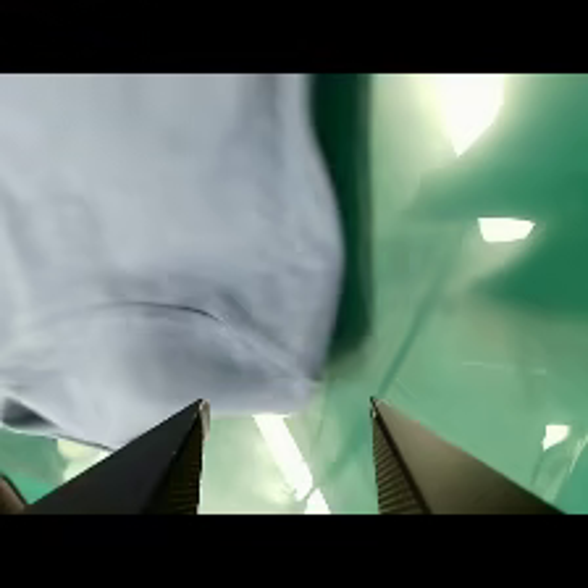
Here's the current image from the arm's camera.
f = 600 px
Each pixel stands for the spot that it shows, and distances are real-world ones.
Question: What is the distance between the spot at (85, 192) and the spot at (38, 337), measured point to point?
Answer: approx 5.0 inches

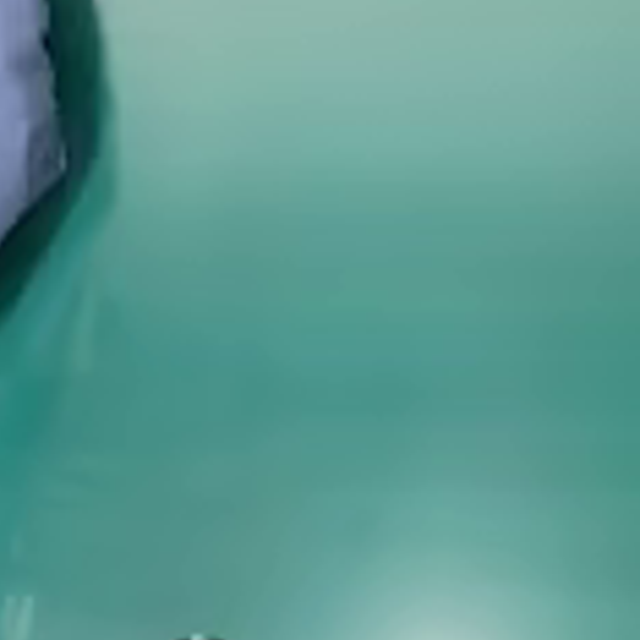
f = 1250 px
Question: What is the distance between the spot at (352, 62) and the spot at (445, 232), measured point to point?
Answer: approx 3.8 inches

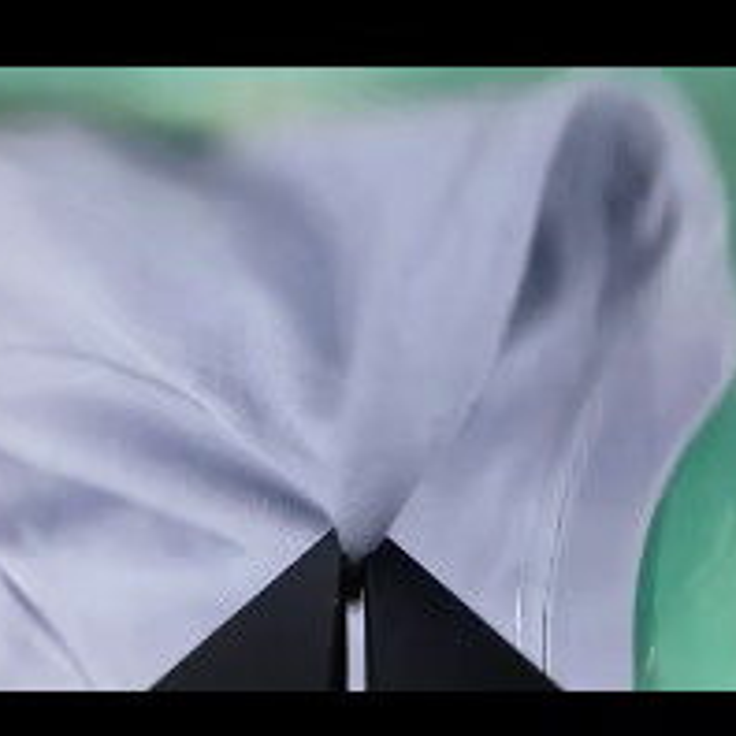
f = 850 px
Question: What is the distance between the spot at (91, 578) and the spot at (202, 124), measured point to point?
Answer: approx 5.5 inches

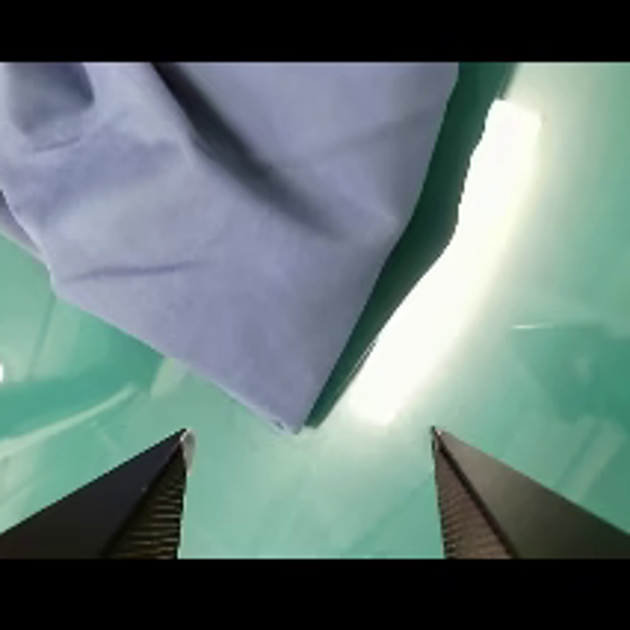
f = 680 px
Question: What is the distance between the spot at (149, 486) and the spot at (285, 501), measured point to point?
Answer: approx 6.6 inches

